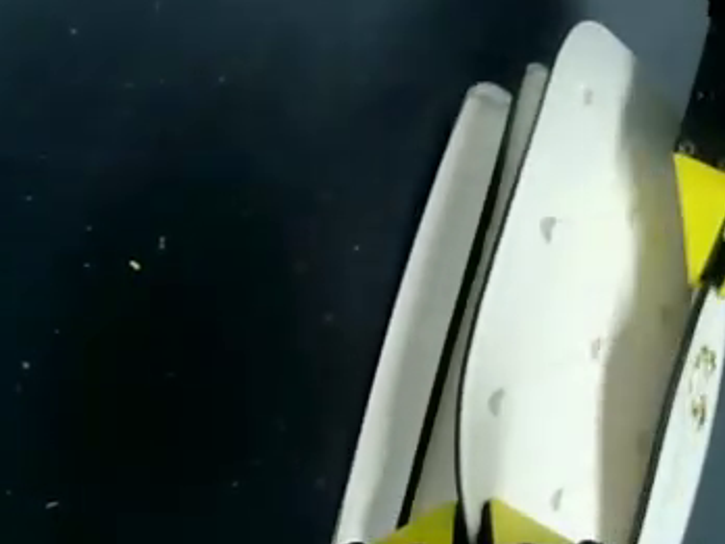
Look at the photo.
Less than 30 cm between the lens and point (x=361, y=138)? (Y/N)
Y
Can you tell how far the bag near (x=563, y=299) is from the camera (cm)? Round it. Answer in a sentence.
Looking through the camera, the bag near (x=563, y=299) is about 11 cm away.
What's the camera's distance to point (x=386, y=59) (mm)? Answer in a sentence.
Point (x=386, y=59) sits 165 mm from the camera.
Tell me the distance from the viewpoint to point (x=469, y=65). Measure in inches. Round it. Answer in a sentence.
The range from the camera to point (x=469, y=65) is 7 in.
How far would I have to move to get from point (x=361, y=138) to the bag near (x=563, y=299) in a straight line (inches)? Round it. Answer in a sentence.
The estimated distance from the bag near (x=563, y=299) to point (x=361, y=138) is 4 in.
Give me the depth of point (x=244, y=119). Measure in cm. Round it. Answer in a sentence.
From where the picture was taken, point (x=244, y=119) is about 14 cm away.
